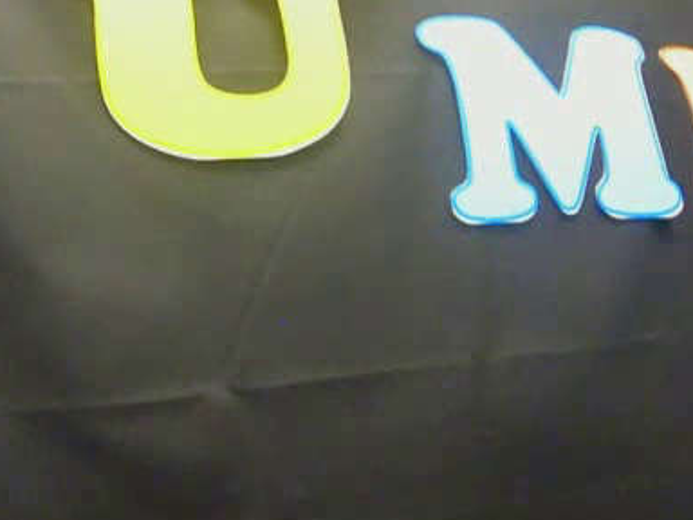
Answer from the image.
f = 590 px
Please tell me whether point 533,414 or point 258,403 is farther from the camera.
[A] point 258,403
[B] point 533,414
B
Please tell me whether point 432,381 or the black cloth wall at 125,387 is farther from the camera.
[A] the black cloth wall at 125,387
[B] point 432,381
B
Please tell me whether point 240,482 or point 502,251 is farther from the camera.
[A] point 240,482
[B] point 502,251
B
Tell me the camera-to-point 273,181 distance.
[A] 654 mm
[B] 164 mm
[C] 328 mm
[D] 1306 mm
A
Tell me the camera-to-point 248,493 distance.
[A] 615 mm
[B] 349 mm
A
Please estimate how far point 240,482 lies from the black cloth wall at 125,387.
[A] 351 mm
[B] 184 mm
B
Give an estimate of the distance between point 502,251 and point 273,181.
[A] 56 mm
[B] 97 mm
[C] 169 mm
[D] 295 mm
D
